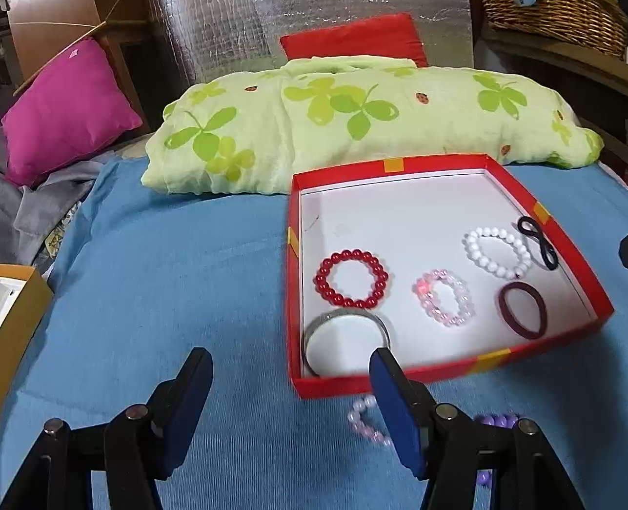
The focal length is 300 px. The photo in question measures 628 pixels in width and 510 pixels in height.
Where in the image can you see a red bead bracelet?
[351, 284]

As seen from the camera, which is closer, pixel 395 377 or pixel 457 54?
pixel 395 377

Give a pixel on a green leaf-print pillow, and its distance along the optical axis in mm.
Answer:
[337,122], 364 mm

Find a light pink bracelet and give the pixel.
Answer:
(367,421)

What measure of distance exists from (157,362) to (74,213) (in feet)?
1.403

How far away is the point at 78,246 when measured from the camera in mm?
395

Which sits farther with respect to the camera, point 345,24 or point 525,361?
point 345,24

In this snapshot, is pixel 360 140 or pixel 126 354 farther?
pixel 360 140

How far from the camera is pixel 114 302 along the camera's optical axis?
0.930 ft

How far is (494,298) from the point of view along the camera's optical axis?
0.210 m

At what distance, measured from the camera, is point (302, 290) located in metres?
0.252

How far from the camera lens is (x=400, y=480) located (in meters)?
0.132

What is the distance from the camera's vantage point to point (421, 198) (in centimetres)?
32.2

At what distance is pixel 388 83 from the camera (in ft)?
1.200

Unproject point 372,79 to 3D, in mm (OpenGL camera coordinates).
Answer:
(88, 253, -373)

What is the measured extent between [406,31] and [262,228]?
815 millimetres

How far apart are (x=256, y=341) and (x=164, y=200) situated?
338 mm

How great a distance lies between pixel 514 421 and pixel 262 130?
40.1 centimetres

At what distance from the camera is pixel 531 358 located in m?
0.168

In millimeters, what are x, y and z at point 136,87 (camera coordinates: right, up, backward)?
(-522, 527, -692)

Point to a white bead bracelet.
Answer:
[496,253]

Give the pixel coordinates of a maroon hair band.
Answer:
(523, 309)

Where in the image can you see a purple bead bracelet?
(496, 421)
